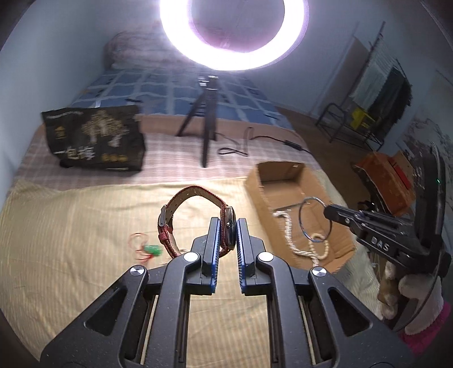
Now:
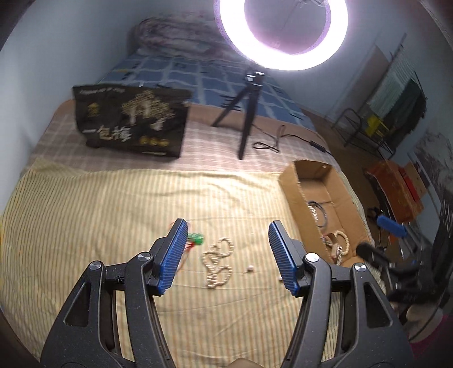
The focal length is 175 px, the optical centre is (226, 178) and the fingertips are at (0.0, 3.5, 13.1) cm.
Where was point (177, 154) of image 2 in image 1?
[139, 168]
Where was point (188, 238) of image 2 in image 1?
[147, 250]
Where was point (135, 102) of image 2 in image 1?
[92, 122]
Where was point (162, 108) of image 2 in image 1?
[117, 125]
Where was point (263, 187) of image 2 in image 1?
[226, 194]
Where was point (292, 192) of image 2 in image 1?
[256, 197]
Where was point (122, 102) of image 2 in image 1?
[82, 123]
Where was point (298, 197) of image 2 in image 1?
[261, 202]
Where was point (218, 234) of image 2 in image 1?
[176, 245]
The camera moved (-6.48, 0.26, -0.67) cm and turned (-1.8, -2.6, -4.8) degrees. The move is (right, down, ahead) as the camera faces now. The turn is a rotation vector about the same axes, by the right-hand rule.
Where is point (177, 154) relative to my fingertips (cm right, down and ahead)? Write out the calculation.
In image 1: (139, 168)
Lens distortion: too large to triangulate
Estimated depth ~ 34.6 cm
Right of the camera ~ -10.0 cm
Down from the camera ~ -4.8 cm
Offset = (right, down, depth) - fingertips = (-10.0, -4.8, 34.6) - (0.0, 3.5, 13.1) = (-10.0, -8.3, 21.5) cm
Between the fingers? no
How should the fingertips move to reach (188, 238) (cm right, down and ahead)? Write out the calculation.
In image 1: (147, 250)
Lens distortion: too large to triangulate
Estimated depth ~ 25.9 cm
Right of the camera ~ -5.9 cm
Down from the camera ~ 9.4 cm
Offset = (right, down, depth) - fingertips = (-5.9, 9.4, 25.9) - (0.0, 3.5, 13.1) = (-5.9, 5.9, 12.8) cm
Between the fingers? no
